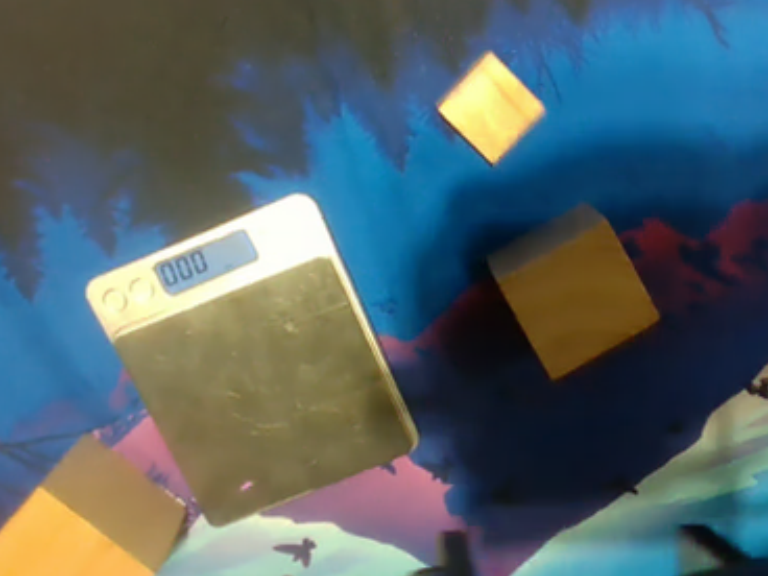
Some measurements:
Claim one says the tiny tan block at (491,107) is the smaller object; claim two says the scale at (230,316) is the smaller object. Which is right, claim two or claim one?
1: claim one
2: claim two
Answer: 1
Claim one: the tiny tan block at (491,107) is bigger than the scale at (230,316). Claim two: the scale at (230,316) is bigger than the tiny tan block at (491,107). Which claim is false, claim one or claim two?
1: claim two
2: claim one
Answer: 2
